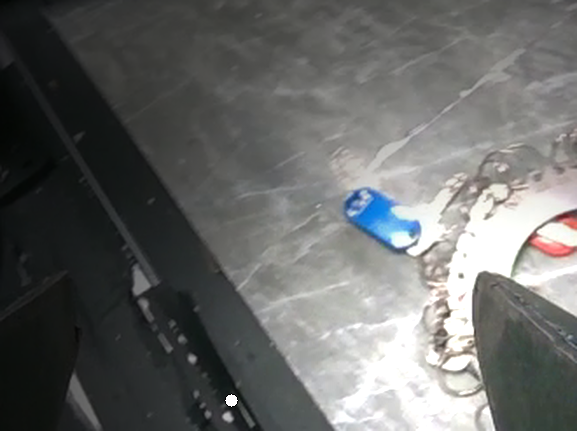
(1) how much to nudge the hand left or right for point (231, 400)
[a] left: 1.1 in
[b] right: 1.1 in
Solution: [a] left: 1.1 in
